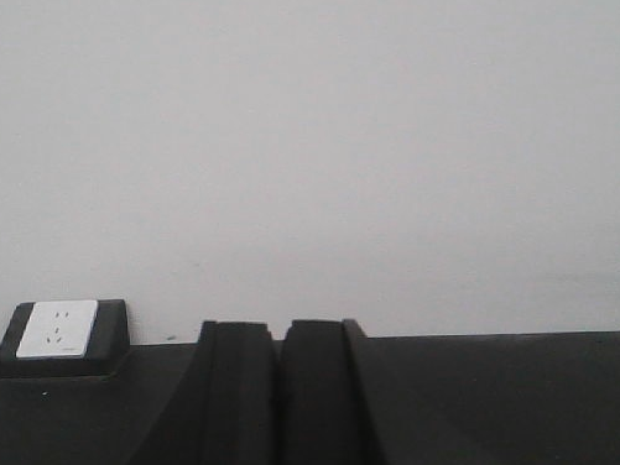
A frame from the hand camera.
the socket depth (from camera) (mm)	789
